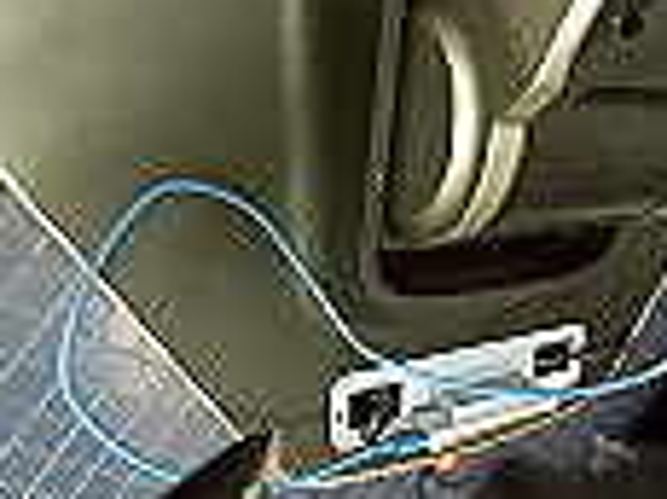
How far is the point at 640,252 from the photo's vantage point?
1.365 feet

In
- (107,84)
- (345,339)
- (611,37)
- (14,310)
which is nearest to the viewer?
(611,37)

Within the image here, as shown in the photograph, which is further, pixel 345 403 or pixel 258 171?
pixel 345 403

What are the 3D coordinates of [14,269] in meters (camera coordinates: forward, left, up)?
(0.529, 0.326, -0.021)

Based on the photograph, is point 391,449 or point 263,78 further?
point 391,449

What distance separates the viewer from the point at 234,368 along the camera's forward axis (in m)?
0.293

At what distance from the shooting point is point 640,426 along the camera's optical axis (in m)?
1.233

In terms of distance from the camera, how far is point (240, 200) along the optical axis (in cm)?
26.6

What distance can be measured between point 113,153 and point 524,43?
182 mm

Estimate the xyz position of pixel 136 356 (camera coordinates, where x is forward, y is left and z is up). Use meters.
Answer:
(0.617, 0.235, -0.128)

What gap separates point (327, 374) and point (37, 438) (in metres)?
0.462

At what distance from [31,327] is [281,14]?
469 mm

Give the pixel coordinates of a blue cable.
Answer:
[72, 322]

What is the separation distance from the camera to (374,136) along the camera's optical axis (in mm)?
256

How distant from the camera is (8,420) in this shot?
1.897ft

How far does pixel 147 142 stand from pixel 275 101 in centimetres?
6.5

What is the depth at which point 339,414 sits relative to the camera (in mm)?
329

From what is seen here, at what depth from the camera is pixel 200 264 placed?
10.56 inches
